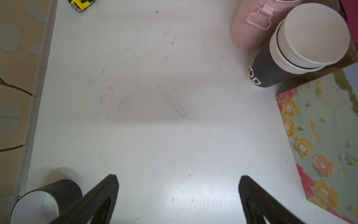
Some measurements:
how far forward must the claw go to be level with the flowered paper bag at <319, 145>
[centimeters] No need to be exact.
It's 10 centimeters.

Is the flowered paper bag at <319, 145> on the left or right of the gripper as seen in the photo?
Going by the photo, right.

